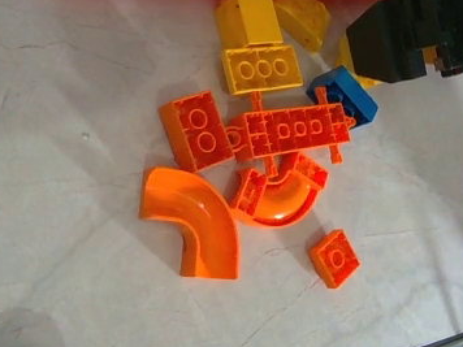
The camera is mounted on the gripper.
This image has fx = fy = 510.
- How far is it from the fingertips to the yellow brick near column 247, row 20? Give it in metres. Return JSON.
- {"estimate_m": 0.286}
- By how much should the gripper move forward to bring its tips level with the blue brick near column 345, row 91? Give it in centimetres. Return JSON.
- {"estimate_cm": 29.4}
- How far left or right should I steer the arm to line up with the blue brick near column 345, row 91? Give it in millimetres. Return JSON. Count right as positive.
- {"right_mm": 94}
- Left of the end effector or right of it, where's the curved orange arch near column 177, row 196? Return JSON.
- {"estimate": "left"}
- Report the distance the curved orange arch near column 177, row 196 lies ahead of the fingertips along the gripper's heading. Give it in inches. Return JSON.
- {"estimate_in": 7.7}
